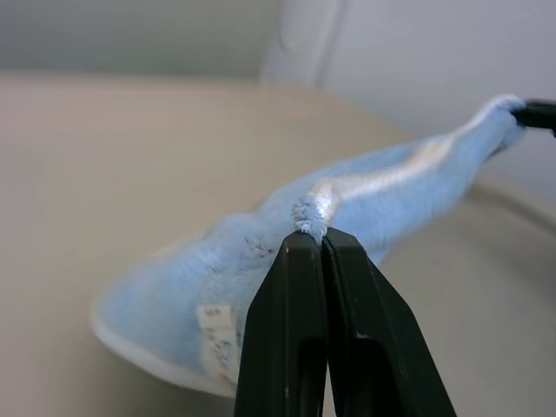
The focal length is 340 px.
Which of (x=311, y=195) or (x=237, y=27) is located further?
(x=237, y=27)

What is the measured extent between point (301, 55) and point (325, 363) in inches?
35.97

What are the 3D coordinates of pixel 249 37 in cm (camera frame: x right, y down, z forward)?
(-7.0, -42.6, 84.3)

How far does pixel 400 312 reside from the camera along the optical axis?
0.07 meters

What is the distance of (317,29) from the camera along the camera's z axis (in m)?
0.84

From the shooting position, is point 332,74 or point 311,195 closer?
point 311,195

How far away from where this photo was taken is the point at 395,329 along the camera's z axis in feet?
0.20

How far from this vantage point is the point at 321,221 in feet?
0.31

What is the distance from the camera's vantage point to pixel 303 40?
2.825ft

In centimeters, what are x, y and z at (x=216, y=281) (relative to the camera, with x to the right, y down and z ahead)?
(-2.1, 2.5, 12.0)

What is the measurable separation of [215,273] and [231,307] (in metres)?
0.02

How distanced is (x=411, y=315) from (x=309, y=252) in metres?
0.02

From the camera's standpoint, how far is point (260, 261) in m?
0.11

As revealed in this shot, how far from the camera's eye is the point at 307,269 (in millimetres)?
72

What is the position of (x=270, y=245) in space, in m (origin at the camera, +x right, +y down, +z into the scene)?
(-0.002, 0.012, 0.113)

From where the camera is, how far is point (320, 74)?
2.807 feet

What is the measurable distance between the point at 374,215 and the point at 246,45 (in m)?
0.84

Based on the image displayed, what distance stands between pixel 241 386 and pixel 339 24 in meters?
0.90

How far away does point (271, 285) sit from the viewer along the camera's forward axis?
0.07m
